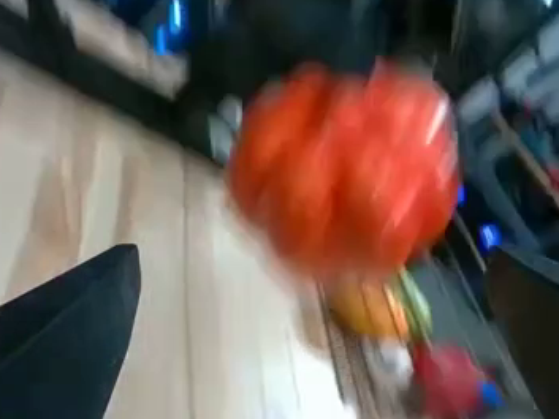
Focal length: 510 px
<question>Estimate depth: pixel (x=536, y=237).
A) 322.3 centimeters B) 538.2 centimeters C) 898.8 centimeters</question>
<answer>A</answer>
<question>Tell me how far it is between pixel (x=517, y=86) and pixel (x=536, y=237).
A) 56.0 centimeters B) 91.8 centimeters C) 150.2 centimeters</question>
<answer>C</answer>
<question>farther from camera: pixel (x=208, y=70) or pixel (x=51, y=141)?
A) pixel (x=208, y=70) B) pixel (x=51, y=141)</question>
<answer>A</answer>
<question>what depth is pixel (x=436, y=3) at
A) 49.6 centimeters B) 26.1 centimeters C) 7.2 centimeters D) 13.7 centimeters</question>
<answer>B</answer>
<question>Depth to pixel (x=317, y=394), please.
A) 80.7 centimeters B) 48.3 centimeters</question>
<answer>B</answer>
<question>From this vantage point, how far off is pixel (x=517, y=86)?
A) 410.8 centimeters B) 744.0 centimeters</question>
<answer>A</answer>
